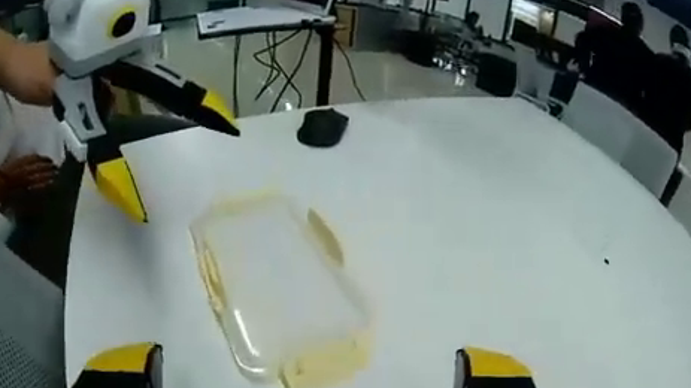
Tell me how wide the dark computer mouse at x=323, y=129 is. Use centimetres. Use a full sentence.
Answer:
Side to side, the width of the dark computer mouse at x=323, y=129 is about 5.9 centimetres.
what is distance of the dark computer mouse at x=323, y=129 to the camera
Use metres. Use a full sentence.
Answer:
Seen from the camera, the dark computer mouse at x=323, y=129 lies at a depth of 0.430 metres.
